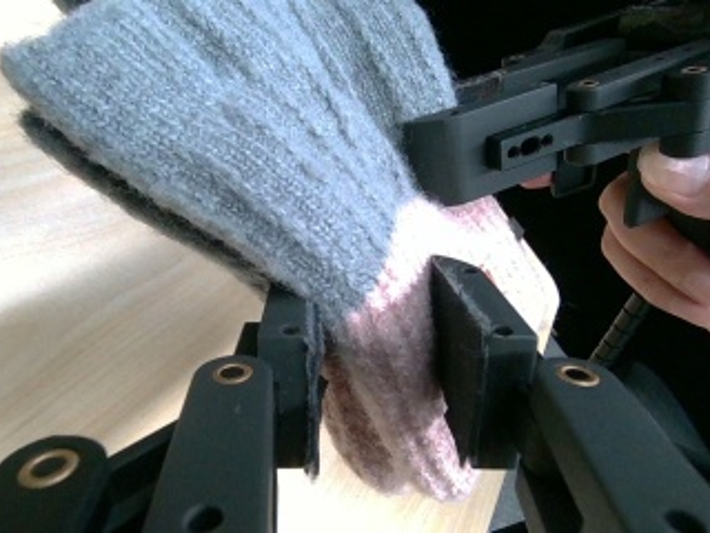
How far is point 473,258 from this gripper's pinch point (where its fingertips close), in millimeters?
24

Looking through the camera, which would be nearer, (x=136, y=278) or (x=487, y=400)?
(x=487, y=400)

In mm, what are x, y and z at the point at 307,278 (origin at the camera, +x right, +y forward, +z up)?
(-9, 85, -2)

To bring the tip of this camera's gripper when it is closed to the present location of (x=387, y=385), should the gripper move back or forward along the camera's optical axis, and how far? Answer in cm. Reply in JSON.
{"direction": "back", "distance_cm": 2.2}

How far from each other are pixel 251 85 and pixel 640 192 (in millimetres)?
126

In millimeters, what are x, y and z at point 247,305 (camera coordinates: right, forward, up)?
(-55, 241, -20)

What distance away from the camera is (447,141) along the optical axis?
0.316 ft

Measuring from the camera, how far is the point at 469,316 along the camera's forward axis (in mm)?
79

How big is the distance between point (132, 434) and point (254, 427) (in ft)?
0.491

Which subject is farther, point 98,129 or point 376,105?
point 376,105

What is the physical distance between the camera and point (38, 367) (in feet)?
0.552

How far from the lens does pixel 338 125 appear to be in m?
0.100

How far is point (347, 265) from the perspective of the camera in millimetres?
88

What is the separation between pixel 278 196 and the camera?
0.082m

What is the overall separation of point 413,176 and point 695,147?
0.072 meters

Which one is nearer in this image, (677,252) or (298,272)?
(298,272)

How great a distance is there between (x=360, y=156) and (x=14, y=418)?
0.498 ft

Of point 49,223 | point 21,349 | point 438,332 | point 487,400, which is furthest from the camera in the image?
point 49,223

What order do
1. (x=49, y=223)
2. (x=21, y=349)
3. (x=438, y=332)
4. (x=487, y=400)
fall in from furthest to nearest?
(x=49, y=223) → (x=21, y=349) → (x=438, y=332) → (x=487, y=400)

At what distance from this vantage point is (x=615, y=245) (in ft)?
0.638

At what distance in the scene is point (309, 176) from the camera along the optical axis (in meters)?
0.086

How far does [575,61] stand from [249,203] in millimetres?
131

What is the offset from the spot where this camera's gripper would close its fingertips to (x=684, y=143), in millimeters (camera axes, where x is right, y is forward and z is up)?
(75, 7, 36)

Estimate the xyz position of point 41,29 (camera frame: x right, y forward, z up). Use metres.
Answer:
(-0.156, 0.229, 0.118)

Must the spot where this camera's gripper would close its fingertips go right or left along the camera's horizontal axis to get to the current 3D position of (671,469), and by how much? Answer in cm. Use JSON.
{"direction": "right", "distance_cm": 2.8}

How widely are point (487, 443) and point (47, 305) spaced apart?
17.3 centimetres

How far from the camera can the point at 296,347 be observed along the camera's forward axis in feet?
0.243
